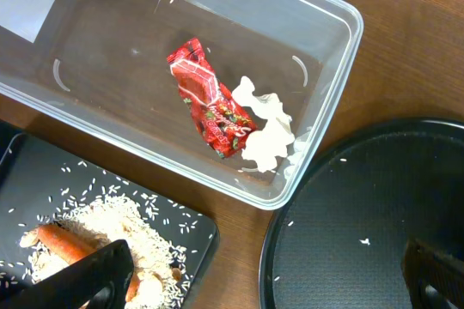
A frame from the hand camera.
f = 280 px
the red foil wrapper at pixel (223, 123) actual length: 128 millimetres
